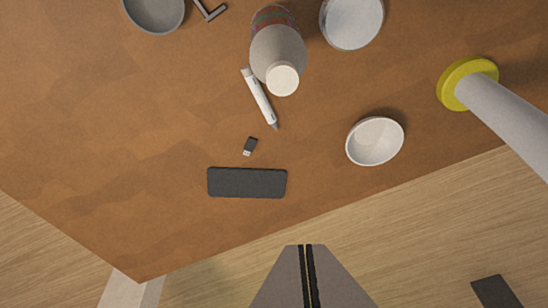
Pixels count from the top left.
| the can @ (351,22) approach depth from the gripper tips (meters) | 0.356 |
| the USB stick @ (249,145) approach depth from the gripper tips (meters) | 0.388 |
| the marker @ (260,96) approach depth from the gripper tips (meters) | 0.375 |
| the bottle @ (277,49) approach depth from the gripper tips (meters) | 0.218 |
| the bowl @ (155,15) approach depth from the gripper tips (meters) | 0.375 |
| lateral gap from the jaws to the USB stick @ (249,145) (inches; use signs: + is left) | 2.1 |
